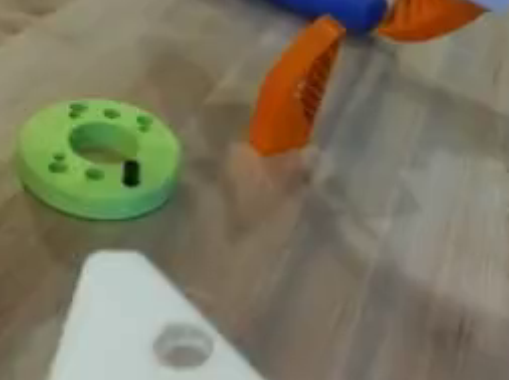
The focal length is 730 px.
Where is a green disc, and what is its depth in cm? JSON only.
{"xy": [95, 145], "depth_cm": 42.8}
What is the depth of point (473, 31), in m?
0.723
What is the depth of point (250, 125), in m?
0.471
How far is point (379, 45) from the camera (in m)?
0.644
